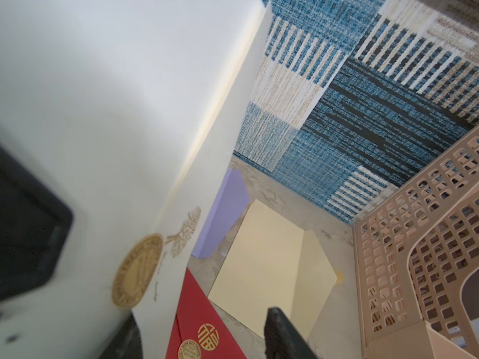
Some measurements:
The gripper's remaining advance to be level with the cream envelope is 220 mm.
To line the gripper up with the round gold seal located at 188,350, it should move 21 mm to the left and 167 mm down.
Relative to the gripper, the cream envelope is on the right.
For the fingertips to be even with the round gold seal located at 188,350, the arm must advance 94 mm.
